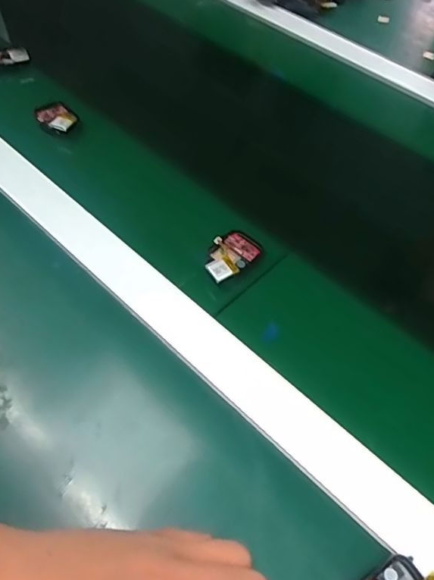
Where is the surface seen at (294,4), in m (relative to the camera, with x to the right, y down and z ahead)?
(0.109, -0.402, 0.674)

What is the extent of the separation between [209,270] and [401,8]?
0.605 meters

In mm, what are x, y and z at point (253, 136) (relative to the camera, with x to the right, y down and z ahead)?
(76, -320, 1004)

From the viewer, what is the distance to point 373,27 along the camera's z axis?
68.5cm

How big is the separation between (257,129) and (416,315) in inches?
20.83

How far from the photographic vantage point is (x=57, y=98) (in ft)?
1.722

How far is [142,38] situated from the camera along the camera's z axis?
0.868 m

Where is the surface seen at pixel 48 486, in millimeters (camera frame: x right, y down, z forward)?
(-104, 122, 301)

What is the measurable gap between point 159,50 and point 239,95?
200 mm

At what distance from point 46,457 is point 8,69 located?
1.485ft

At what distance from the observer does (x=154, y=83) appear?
92.9 centimetres

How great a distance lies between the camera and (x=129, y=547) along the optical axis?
243 mm

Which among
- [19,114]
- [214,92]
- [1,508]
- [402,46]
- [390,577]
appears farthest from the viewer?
[214,92]

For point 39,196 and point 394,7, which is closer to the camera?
point 39,196

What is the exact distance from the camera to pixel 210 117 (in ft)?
3.422

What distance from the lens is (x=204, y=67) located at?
973 mm

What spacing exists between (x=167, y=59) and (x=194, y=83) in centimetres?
8.1

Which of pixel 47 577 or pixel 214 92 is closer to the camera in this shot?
pixel 47 577

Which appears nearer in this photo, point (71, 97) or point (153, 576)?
point (153, 576)

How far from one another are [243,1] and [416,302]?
27.16 inches

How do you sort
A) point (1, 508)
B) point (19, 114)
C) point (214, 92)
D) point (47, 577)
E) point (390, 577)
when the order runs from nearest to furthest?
point (47, 577) < point (390, 577) < point (1, 508) < point (19, 114) < point (214, 92)

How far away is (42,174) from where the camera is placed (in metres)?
0.502

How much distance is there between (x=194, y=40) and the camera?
35.77 inches
